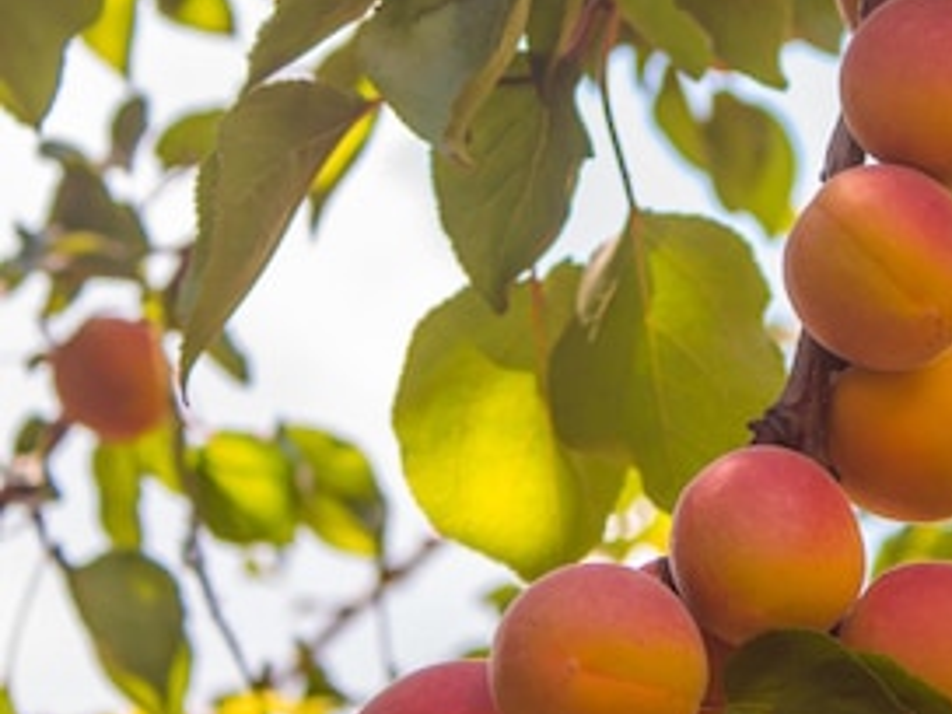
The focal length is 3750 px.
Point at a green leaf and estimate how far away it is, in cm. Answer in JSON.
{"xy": [666, 348], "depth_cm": 85.0}
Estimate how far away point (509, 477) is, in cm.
87.1
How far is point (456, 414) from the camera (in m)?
0.878
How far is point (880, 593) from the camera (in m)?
0.684
